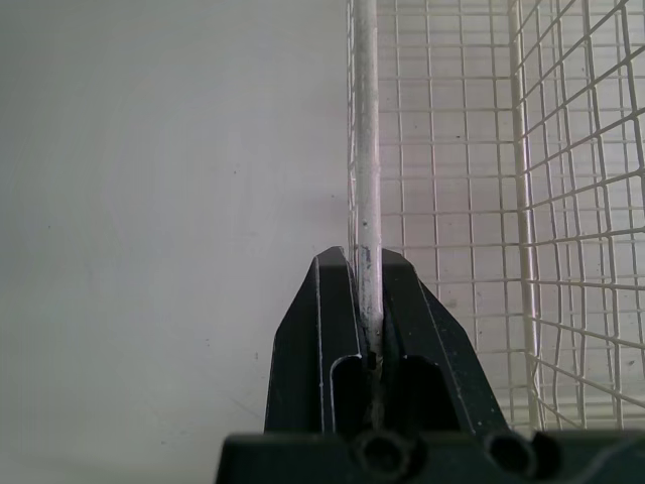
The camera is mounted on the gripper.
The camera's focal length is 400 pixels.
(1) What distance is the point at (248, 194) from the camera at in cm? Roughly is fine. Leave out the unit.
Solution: 18
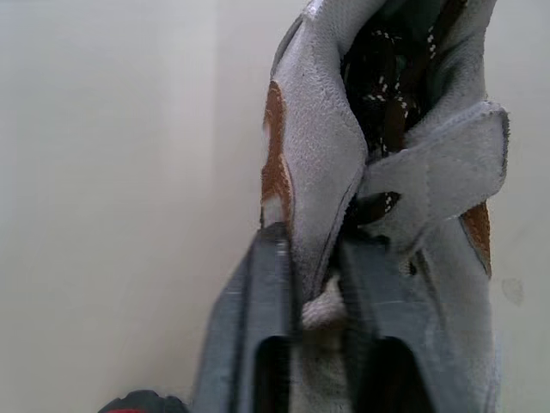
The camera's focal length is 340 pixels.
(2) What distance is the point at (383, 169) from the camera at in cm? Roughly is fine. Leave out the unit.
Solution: 8
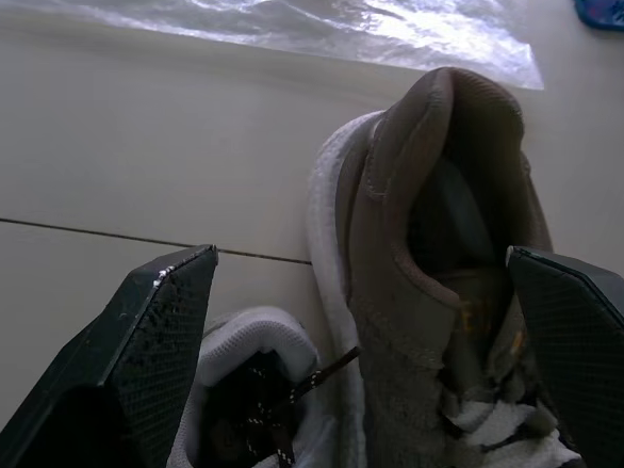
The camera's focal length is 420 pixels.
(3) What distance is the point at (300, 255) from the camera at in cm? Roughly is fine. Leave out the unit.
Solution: 21
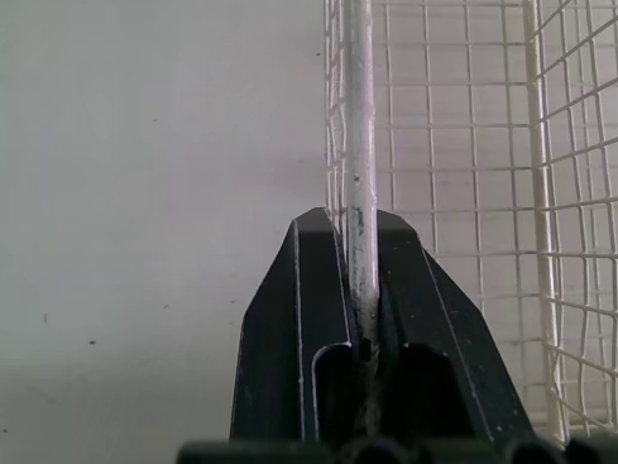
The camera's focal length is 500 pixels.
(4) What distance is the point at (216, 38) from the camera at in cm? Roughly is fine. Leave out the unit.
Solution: 17
